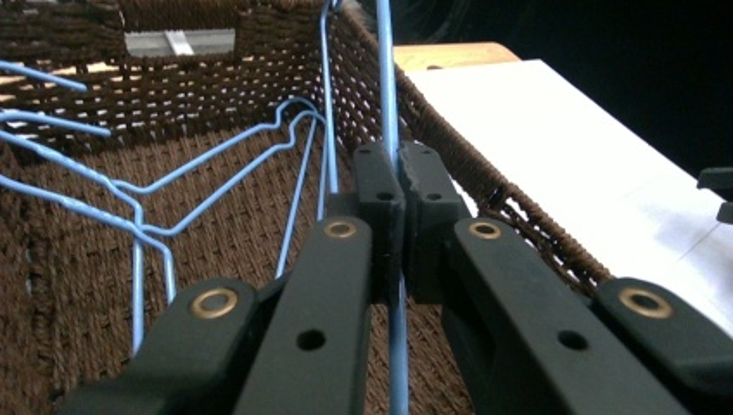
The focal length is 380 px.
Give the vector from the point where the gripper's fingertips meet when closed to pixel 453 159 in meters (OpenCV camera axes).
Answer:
(0.057, -0.029, 0.158)

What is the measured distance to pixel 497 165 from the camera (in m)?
0.451

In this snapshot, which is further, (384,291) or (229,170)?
(229,170)

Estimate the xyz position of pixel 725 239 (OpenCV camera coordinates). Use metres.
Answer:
(0.470, 0.042, 0.489)

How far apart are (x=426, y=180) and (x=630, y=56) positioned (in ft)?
4.485

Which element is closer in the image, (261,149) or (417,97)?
(417,97)

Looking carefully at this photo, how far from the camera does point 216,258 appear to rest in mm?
267

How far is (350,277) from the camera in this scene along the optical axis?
6.6 cm

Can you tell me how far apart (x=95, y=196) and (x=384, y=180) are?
26.4 centimetres

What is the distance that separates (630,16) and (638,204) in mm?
951

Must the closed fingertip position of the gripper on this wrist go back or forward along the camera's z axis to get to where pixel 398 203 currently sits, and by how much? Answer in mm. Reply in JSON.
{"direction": "back", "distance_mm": 19}

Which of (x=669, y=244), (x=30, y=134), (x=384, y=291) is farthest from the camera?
(x=669, y=244)

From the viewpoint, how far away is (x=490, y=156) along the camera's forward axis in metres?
0.460

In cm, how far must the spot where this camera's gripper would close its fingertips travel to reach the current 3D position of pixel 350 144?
25.9

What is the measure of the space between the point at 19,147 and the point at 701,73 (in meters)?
1.372

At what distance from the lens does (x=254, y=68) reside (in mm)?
341

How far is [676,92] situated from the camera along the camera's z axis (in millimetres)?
1032

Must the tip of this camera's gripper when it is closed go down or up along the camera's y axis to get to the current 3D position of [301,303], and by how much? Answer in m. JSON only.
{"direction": "down", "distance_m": 0.020}

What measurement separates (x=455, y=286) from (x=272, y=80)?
0.330 meters

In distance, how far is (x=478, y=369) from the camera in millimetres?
71

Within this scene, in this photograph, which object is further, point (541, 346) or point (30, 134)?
point (30, 134)

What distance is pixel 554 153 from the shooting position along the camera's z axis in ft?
1.673

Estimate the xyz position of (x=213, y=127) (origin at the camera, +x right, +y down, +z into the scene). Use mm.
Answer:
(-142, -75, 347)

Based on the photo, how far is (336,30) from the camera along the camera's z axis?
1.117 feet

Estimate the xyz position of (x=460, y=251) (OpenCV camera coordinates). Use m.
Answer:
(0.019, 0.009, 0.076)

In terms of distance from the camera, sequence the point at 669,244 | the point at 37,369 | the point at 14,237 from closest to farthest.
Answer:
the point at 37,369
the point at 14,237
the point at 669,244

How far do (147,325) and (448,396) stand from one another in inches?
7.75
